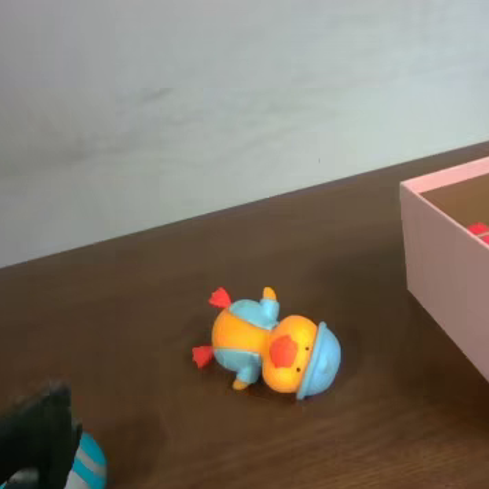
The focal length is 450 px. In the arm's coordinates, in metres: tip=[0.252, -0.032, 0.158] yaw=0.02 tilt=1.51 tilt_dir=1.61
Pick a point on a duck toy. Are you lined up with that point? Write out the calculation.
Duck toy: at (283, 350)
Where the gripper would land if lowered vertically: below the image
Error right in the image ≈ -0.031 m
Error up in the image ≈ 0.154 m
Image right, in the arm's axes = (cos(yaw), sin(yaw)) = (cos(0.02), sin(0.02)) = (1.000, 0.020)
Image up, in the arm's axes = (-sin(yaw), cos(yaw)) = (-0.020, 1.000)
Move = error right × image right + error up × image up = -0.031 × (1.000, 0.020) + 0.154 × (-0.020, 1.000) = (-0.034, 0.153) m
Target = tip + move = (0.252, -0.032) + (-0.034, 0.153) = (0.218, 0.121) m
Distance to move = √((-0.034)² + 0.153²) = 0.157 m
Lined up (within 0.02 m)? 0.157 ≥ 0.02, so no
